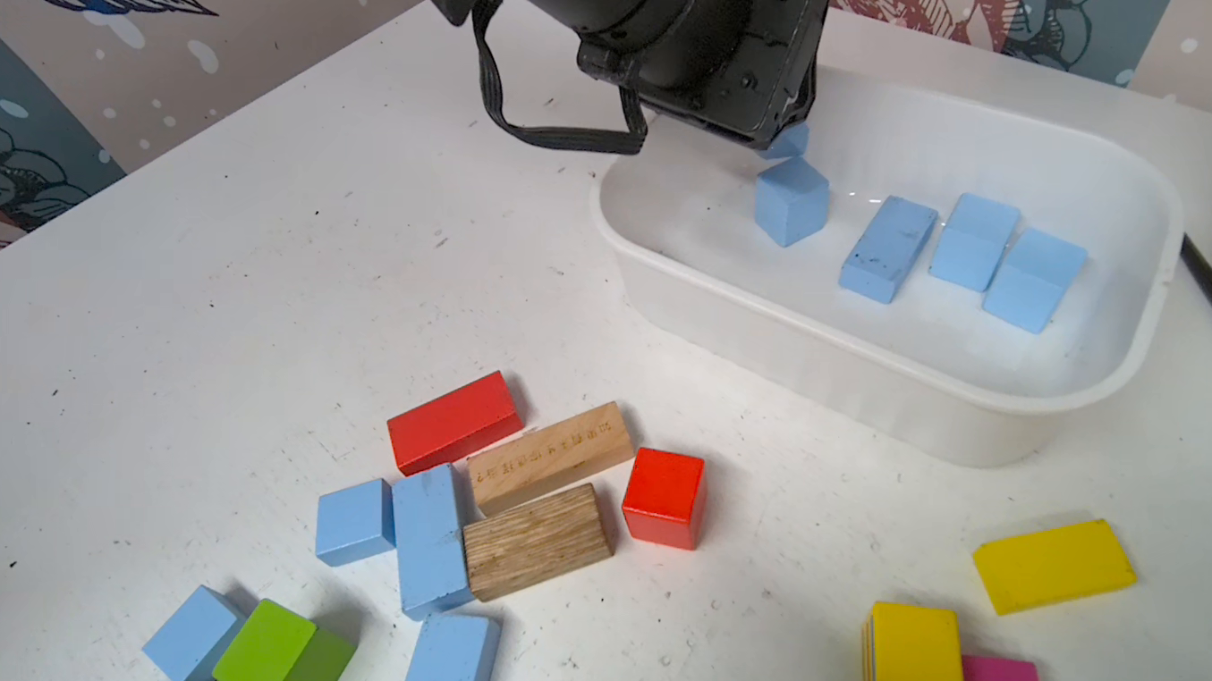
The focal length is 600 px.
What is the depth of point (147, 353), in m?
0.36
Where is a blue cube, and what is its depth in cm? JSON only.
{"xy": [1038, 271], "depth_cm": 28.3}
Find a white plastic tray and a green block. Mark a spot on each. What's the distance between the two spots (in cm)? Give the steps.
White plastic tray: pixel (961, 148), depth ≈ 31.4 cm
Green block: pixel (281, 666), depth ≈ 22.7 cm
Offset across the image ≈ 37.0 cm
Depth offset = 31.4 − 22.7 = 8.7 cm
Total distance = √(offset across the image² + depth offset²) = √(37.0² + 8.7²) = 38.0 cm
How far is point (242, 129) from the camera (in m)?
0.49
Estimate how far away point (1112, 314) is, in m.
0.27
